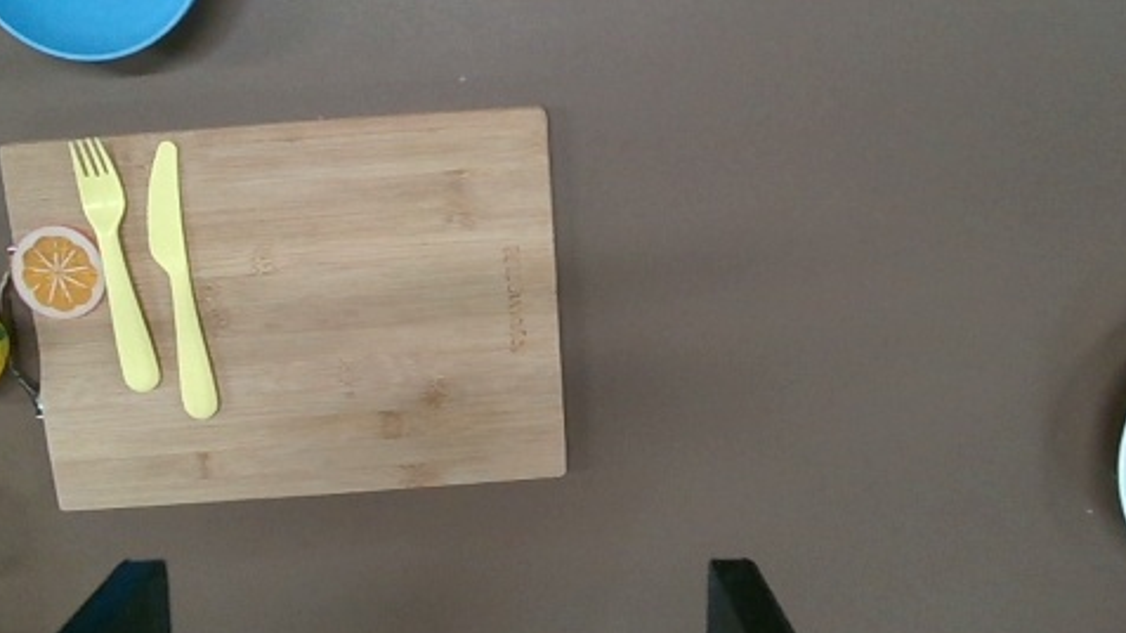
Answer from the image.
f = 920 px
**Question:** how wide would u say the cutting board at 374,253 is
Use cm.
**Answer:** About 32 cm.

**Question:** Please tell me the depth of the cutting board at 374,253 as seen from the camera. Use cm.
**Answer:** About 56 cm.

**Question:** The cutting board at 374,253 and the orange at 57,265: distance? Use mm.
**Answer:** About 192 mm.

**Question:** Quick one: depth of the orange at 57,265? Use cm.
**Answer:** About 55 cm.

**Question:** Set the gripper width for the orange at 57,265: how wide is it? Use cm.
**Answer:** About 6 cm.

